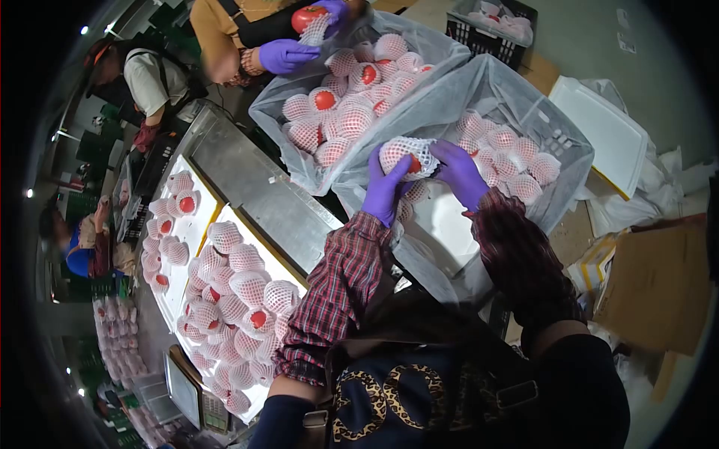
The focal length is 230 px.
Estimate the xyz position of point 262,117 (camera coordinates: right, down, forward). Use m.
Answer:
(-0.279, -0.276, 0.473)

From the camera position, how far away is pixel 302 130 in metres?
0.494

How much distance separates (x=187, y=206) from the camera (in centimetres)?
59.9

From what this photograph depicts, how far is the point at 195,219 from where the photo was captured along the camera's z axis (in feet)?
2.057

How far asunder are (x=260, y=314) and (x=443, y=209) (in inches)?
22.23

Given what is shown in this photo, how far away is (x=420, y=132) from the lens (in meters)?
0.460

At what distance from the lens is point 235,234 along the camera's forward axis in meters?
0.544

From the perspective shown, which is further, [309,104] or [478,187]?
[309,104]

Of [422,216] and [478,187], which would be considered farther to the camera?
[422,216]

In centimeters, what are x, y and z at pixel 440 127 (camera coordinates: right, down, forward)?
(15.1, -23.4, 47.7)

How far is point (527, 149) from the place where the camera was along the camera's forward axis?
474mm

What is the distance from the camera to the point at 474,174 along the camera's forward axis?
317mm

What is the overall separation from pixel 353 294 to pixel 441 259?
1.169 ft

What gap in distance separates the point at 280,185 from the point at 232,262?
247 millimetres

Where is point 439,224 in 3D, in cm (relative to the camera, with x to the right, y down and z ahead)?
(18.2, -1.4, 63.0)

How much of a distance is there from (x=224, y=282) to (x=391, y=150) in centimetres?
51.1

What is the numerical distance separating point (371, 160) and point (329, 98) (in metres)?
0.304

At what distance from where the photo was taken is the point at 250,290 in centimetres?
46.5

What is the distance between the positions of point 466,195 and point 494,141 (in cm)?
34.9

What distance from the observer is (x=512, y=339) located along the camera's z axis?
0.194 meters
